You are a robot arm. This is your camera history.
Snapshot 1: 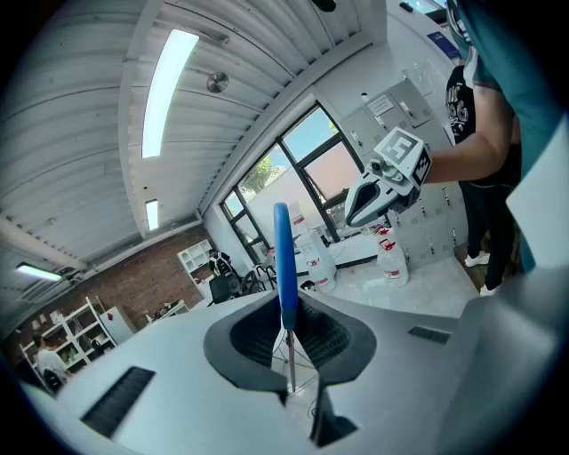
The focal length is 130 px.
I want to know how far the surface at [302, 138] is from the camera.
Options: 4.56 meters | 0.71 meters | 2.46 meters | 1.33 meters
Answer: 2.46 meters
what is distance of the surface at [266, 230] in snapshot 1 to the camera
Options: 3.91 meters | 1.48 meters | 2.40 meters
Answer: 3.91 meters
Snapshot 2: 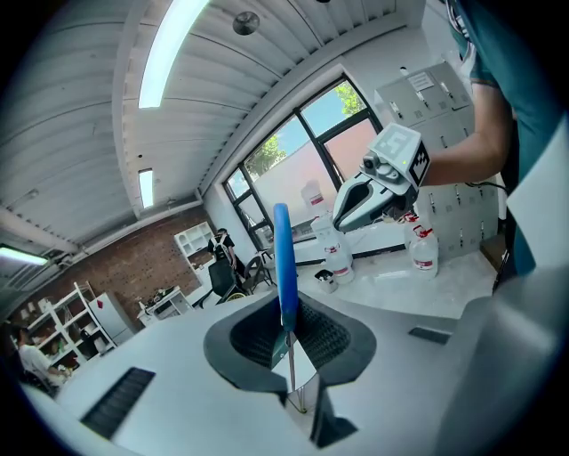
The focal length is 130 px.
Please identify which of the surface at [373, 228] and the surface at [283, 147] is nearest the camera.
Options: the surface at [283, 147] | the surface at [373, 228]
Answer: the surface at [373, 228]
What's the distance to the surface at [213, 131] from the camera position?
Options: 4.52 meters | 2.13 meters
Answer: 2.13 meters
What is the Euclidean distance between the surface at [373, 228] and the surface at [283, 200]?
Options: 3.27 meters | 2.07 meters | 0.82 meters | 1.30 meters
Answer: 2.07 meters
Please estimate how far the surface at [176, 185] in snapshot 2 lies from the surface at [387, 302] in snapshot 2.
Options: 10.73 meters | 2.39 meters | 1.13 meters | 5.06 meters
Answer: 5.06 meters
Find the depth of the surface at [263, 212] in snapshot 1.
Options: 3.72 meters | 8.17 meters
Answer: 3.72 meters
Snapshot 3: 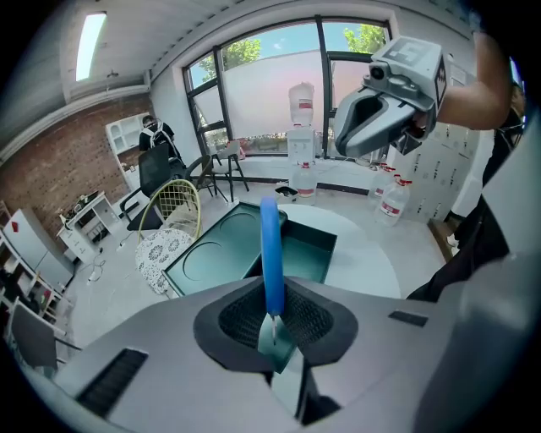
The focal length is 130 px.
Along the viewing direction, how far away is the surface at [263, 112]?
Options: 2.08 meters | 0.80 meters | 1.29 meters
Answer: 2.08 meters
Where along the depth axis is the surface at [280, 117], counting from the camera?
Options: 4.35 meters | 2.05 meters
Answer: 2.05 meters
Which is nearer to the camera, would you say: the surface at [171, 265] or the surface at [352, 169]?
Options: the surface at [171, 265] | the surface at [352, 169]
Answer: the surface at [171, 265]
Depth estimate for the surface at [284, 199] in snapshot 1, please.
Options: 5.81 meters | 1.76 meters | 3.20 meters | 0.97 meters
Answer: 3.20 meters
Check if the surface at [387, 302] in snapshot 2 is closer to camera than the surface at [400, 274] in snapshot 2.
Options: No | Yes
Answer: Yes
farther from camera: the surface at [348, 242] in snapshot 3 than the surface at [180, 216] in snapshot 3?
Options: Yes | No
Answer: No
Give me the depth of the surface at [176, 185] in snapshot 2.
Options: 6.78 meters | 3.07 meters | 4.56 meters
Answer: 3.07 meters
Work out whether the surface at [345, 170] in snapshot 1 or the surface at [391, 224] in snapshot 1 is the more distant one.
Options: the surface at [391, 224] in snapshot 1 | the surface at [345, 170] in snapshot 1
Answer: the surface at [345, 170] in snapshot 1
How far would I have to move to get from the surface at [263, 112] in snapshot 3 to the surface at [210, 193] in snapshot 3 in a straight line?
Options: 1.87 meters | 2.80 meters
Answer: 1.87 meters
